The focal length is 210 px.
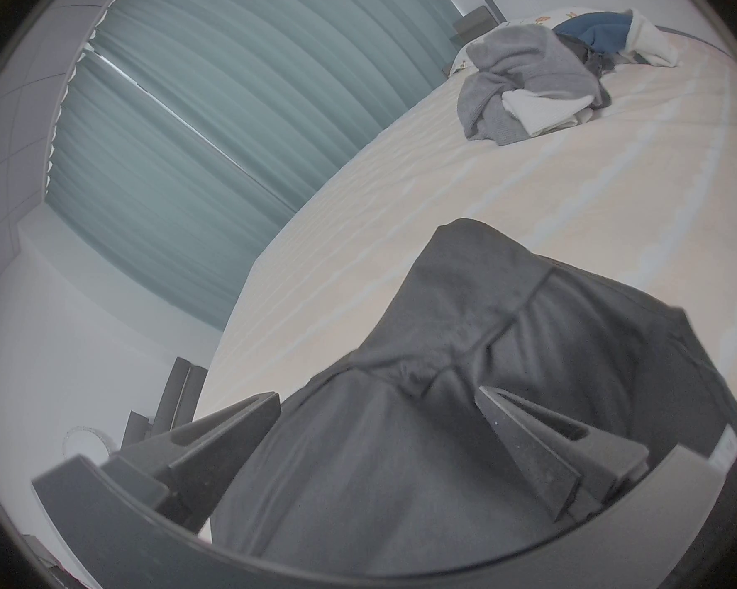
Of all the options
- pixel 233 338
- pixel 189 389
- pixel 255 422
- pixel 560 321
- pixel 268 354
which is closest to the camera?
pixel 255 422

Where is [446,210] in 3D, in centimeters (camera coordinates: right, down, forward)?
(9.1, -9.7, 23.1)

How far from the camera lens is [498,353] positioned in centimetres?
11.4

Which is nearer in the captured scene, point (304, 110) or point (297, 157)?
point (304, 110)

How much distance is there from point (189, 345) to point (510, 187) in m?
2.577

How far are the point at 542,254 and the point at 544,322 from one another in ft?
0.206

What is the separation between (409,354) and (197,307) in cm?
245.6

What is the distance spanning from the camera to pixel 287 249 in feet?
2.334

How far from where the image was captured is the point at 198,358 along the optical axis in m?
1.780

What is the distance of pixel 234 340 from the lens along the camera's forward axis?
615 mm

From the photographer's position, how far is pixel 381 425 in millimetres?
144

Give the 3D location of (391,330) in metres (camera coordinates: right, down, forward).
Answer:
(0.018, 0.029, 0.168)

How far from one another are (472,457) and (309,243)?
0.553 meters

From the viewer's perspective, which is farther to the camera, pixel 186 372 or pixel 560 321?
pixel 186 372

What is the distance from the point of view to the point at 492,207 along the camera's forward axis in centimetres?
18.4

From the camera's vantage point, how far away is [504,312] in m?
0.118

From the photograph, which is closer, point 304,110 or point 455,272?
point 455,272

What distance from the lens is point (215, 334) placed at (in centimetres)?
203.8

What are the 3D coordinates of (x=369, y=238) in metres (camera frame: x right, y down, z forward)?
(0.002, -0.087, 0.326)

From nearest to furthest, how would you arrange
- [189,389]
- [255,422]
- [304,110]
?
[255,422], [304,110], [189,389]

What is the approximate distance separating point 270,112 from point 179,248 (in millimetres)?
1285

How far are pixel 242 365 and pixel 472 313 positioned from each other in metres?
0.503

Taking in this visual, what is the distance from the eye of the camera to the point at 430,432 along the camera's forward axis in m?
0.119
